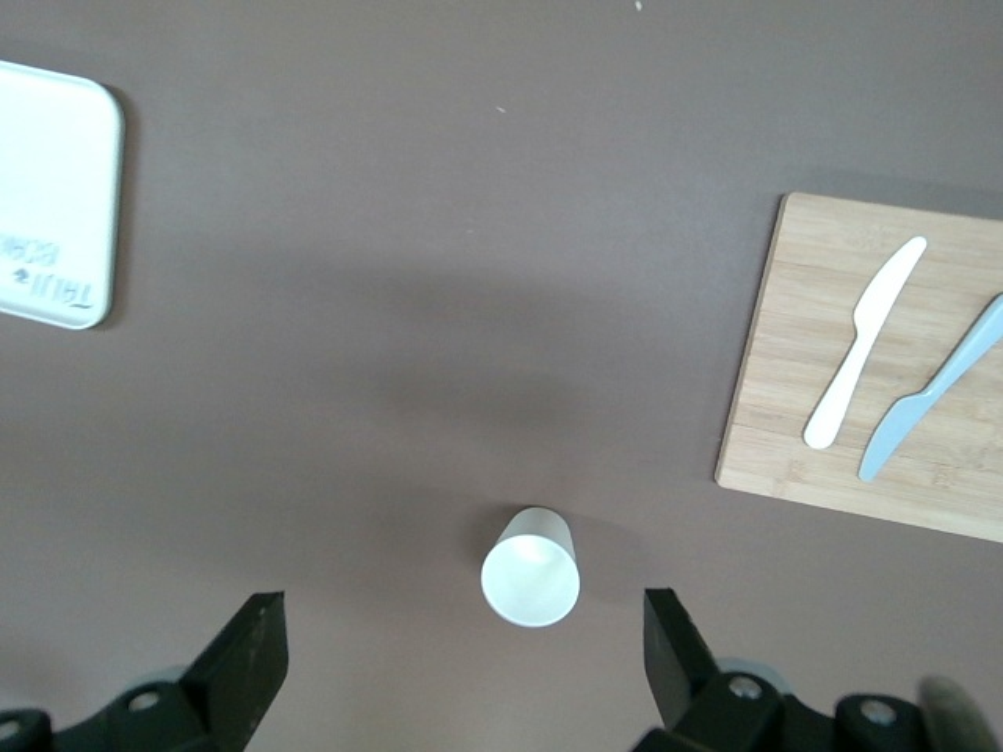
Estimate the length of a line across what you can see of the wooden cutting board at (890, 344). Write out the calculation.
True size ≈ 23.7 cm
Opposite edges: (858, 512), (917, 211)
Size in the image = sqrt((917 - 858)^2 + (512 - 211)^2) = 307 px
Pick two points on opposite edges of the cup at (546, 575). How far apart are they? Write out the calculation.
True size ≈ 7.4 cm
Opposite edges: (497, 543), (578, 597)
Size in the image = sqrt((578 - 497)^2 + (597 - 543)^2) = 97 px
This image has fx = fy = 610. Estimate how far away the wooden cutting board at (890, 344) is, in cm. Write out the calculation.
Depth = focal length * true size / size in the image = 610 * 23.7 / 307 = 47.1 cm
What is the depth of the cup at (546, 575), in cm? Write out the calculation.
Depth = focal length * true size / size in the image = 610 * 7.4 / 97 = 46.5 cm
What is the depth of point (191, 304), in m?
0.552
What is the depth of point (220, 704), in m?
0.115
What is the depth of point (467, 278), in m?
0.511
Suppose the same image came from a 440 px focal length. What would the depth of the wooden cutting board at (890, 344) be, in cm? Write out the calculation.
Depth = focal length * true size / size in the image = 440 * 23.7 / 307 = 34.0 cm
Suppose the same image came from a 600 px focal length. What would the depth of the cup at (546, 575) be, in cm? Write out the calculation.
Depth = focal length * true size / size in the image = 600 * 7.4 / 97 = 45.8 cm
